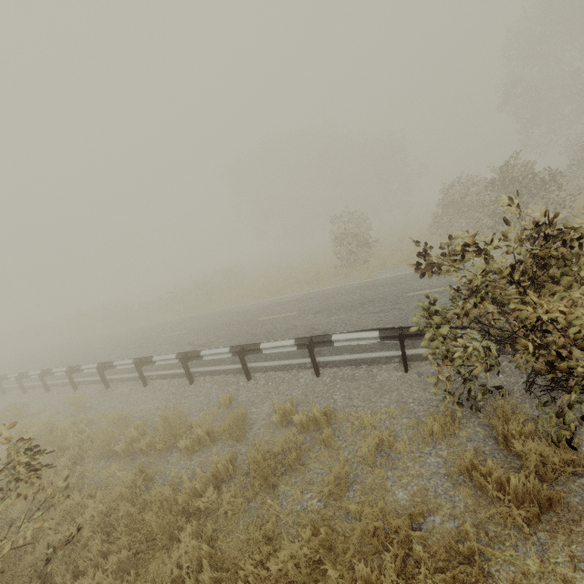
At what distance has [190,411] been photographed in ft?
22.8

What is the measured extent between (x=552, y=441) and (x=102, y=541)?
19.9 feet

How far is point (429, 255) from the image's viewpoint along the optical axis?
3.93 meters

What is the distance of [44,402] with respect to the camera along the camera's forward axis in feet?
35.8

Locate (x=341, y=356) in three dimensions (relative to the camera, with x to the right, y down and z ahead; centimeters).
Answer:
(119, 154, 701)

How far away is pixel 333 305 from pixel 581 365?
8177 mm

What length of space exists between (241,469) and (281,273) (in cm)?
1826

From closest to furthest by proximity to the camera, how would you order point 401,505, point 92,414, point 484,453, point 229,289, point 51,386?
point 401,505 < point 484,453 < point 92,414 < point 51,386 < point 229,289

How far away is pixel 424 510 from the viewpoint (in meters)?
3.03

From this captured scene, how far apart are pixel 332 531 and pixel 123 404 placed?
7457mm

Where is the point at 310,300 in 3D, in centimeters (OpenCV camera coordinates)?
(81, 37, 1257)

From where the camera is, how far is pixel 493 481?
3146 millimetres

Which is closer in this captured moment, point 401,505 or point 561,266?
point 561,266

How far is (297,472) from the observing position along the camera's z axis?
429 cm

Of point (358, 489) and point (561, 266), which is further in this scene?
point (358, 489)

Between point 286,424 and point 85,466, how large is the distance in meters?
4.46

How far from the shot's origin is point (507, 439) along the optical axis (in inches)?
143

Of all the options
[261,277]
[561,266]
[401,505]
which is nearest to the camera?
[561,266]

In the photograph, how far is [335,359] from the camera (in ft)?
22.9

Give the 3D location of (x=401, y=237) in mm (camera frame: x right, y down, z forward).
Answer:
(8612, -4288, 23062)

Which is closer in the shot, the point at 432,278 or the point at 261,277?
the point at 432,278
